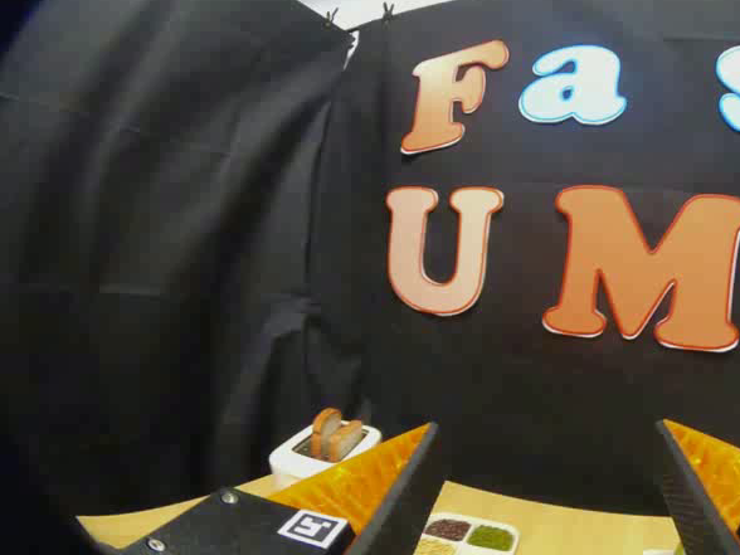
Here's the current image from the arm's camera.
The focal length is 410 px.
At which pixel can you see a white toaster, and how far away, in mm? (322, 447), 551 mm
